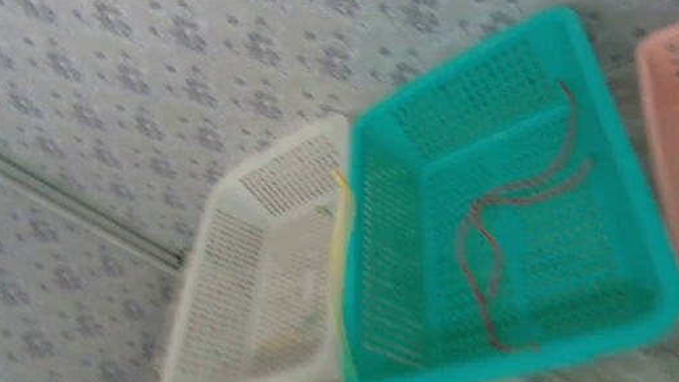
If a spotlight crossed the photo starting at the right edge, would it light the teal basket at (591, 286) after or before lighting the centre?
Before

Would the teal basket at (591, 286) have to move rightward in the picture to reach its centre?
No

